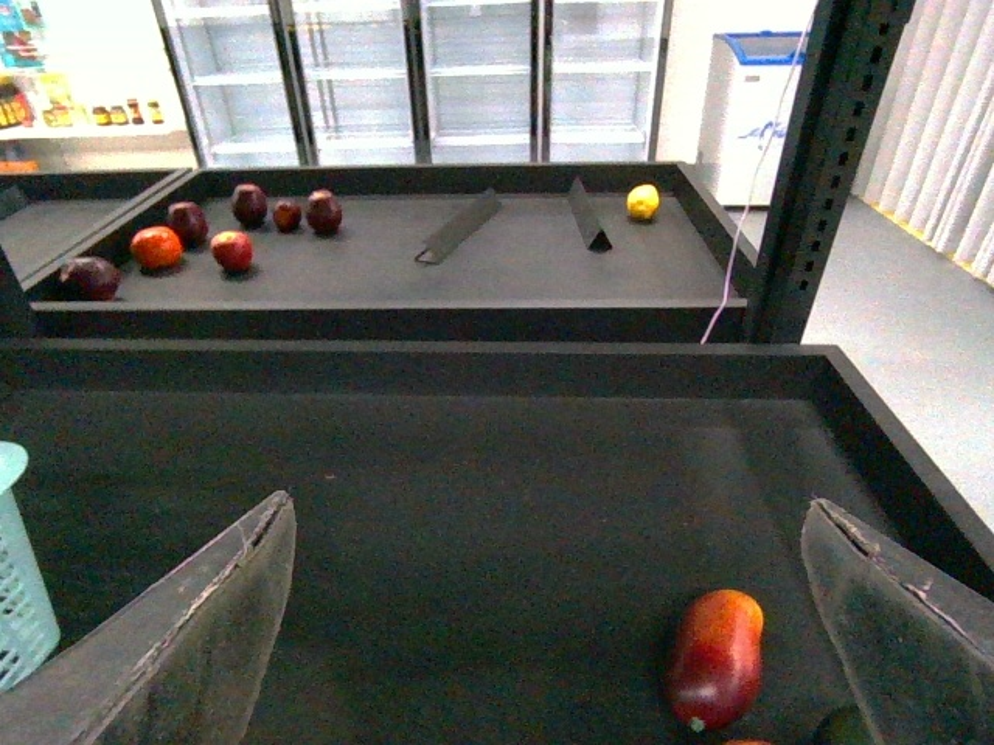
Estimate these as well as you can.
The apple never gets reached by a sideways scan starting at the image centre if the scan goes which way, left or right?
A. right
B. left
A. right
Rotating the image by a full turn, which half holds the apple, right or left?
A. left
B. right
A. left
